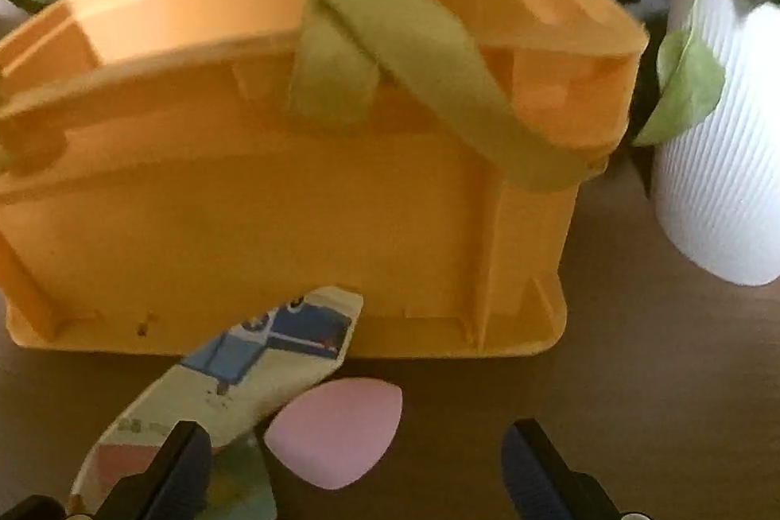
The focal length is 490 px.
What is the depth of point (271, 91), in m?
0.110
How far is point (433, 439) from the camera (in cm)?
18.6
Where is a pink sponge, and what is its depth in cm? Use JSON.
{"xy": [335, 437], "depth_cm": 16.0}
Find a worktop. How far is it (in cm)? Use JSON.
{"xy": [705, 424], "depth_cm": 16.9}
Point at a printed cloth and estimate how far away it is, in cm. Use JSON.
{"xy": [221, 407], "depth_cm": 16.4}
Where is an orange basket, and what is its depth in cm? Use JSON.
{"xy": [253, 192], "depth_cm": 14.9}
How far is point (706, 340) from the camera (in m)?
0.195
